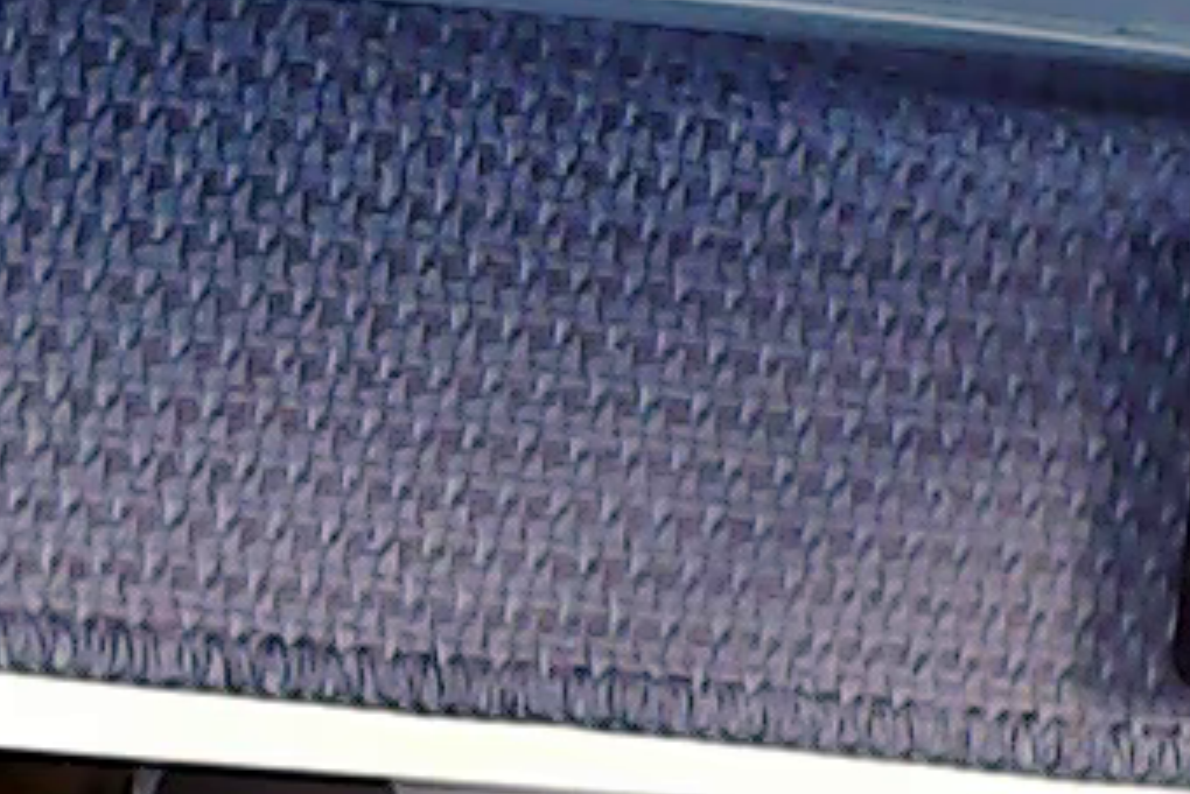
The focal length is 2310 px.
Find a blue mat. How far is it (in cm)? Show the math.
Pixel: (225, 309)
Opposite edges: (263, 691), (327, 5)
Size in the image = √((327 − 263)² + (691 − 5)²) = 689 px
True size ≈ 7.1 cm
Distance = focal length × true size ÷ size in the image = 2310 × 7.1 ÷ 689 = 23.8 cm
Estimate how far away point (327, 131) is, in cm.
23.1
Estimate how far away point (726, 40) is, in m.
0.229
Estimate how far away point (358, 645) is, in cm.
23.8
